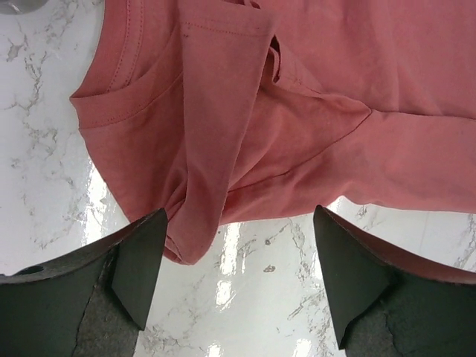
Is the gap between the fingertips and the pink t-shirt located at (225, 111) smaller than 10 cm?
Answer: Yes
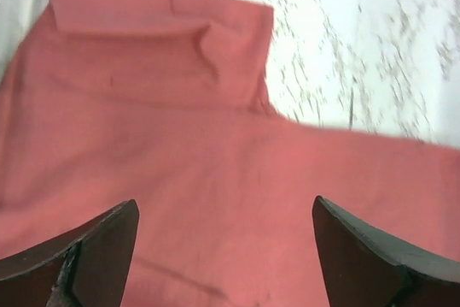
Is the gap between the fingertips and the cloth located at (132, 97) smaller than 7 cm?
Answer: No
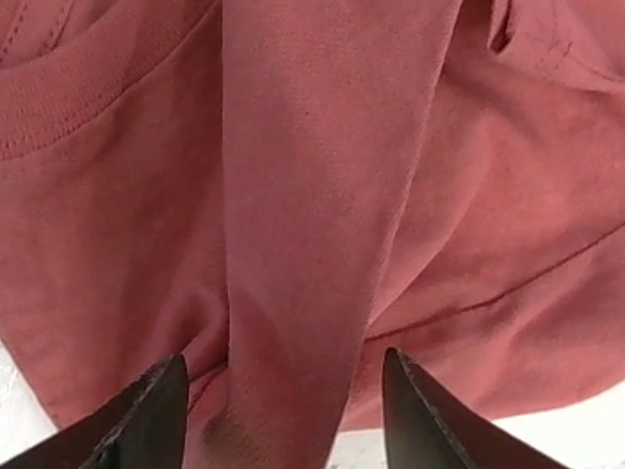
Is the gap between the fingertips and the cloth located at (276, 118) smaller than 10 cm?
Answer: Yes
